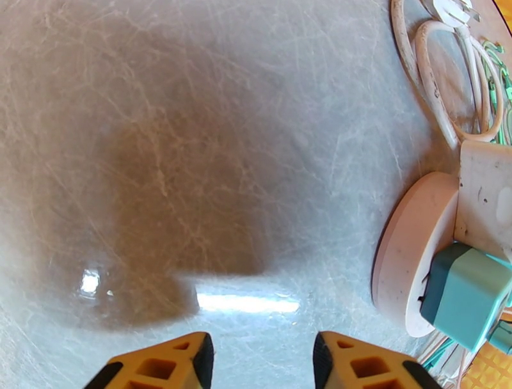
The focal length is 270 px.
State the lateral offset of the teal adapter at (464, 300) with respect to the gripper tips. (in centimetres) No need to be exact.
right: 9
